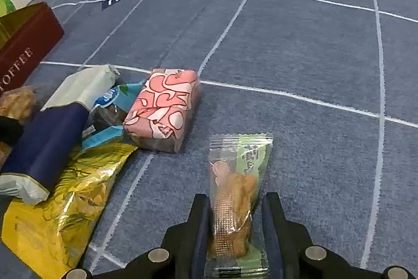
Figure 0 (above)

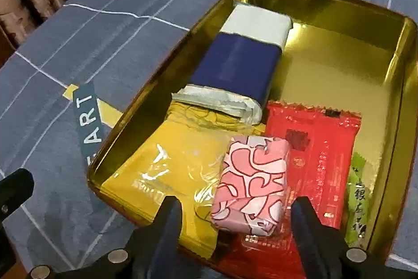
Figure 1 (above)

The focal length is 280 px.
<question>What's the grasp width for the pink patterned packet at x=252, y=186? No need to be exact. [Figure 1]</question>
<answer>It measures about 3 cm.</answer>
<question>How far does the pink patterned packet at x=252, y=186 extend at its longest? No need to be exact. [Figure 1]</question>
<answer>Looks like 5 cm.</answer>
